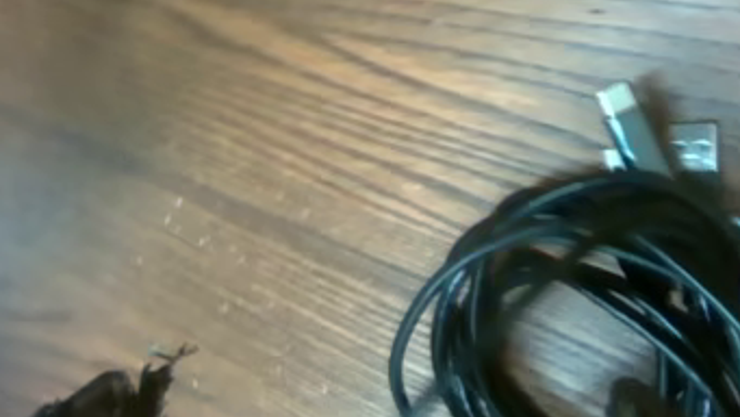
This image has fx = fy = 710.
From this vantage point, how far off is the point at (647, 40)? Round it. 20 centimeters.
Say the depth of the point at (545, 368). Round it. 23 centimeters.
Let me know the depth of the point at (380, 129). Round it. 25 centimeters.
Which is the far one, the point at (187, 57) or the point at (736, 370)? The point at (187, 57).
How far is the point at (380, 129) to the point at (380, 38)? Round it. 3 centimeters.
